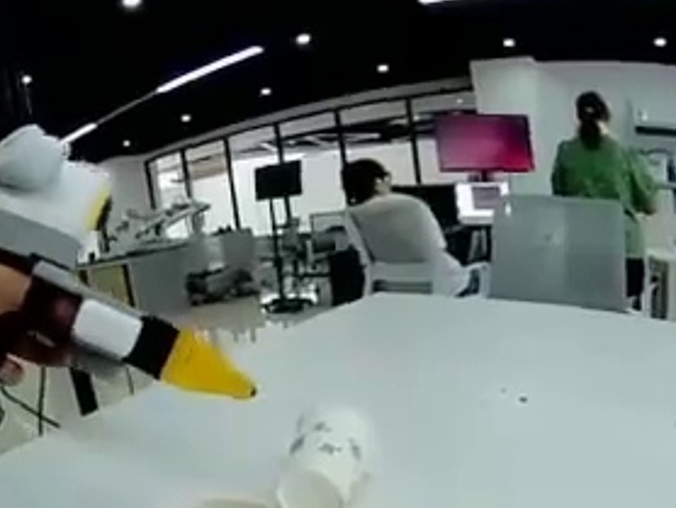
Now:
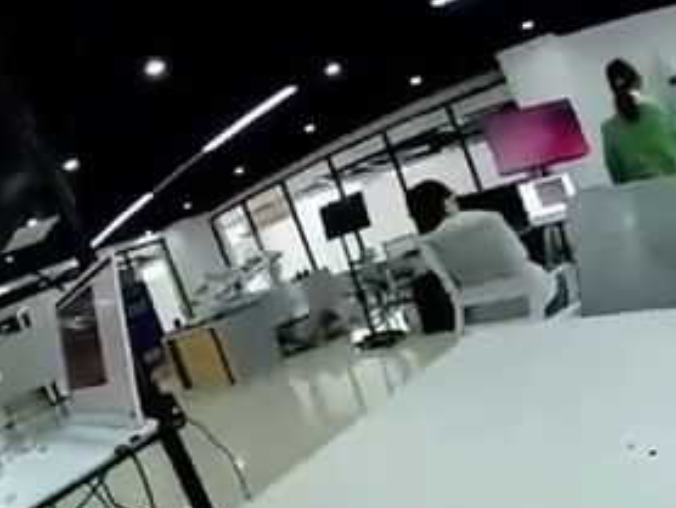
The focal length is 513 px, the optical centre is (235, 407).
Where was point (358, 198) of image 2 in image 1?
[295, 165]
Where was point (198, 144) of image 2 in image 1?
[152, 84]
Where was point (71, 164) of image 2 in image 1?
[27, 79]
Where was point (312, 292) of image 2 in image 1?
[230, 249]
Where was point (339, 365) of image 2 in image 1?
[242, 323]
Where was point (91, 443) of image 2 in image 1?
out of view
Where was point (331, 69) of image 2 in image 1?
[302, 39]
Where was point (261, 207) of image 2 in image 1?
[199, 159]
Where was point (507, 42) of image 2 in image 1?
[484, 54]
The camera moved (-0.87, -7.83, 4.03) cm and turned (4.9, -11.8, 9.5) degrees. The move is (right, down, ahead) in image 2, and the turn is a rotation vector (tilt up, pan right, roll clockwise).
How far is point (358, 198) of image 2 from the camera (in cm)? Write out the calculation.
Match in image 1: (295, 165)
Lens distortion: too large to triangulate
Depth by eye ≈ 402.9 cm
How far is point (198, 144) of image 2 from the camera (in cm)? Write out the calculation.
Match in image 1: (152, 84)
Lens distortion: too large to triangulate
Depth by eye ≈ 453.5 cm
